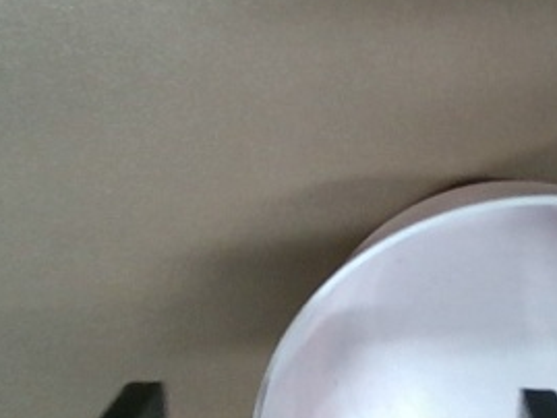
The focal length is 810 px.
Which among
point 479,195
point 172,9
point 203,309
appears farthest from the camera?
point 203,309

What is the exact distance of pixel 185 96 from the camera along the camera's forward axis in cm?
19.4

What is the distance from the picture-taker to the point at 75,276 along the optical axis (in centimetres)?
21.2

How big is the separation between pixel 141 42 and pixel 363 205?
65 mm

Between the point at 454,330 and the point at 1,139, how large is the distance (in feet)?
0.394

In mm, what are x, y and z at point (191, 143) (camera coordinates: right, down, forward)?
(-20, -16, 197)

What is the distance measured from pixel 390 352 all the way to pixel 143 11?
0.103 m

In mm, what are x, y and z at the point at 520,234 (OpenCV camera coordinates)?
(59, 6, 190)

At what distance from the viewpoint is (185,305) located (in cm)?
21.1

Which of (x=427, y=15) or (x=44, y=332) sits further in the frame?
(x=44, y=332)

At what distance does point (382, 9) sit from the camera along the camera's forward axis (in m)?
0.181

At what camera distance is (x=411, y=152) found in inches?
7.52

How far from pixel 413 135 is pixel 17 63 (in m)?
0.095

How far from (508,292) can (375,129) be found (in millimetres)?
52

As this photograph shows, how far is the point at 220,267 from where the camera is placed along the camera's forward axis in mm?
207

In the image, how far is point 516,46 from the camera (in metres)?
0.180

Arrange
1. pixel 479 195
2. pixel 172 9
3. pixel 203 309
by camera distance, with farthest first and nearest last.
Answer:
pixel 203 309
pixel 172 9
pixel 479 195

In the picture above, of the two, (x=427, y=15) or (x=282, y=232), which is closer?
(x=427, y=15)

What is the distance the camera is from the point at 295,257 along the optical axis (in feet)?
0.669

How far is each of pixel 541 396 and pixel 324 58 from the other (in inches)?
3.50

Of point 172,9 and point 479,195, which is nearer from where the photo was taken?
point 479,195

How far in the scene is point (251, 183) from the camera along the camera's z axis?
19.9 cm

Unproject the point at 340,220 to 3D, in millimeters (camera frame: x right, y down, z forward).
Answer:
(16, 3, 199)
